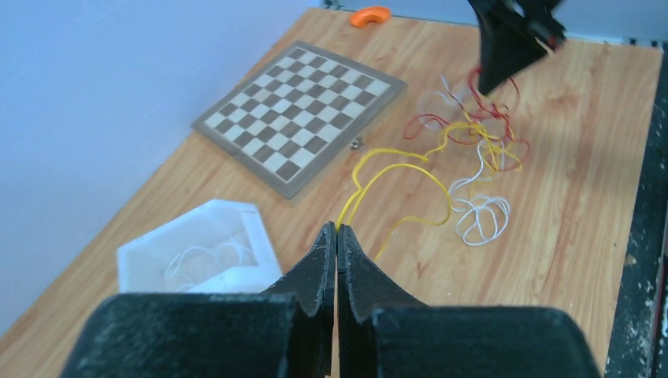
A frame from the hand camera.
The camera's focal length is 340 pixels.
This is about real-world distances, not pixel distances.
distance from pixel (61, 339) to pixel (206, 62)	50 cm
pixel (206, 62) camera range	64 cm
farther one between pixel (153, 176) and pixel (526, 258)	pixel (153, 176)
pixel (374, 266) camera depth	10 cm
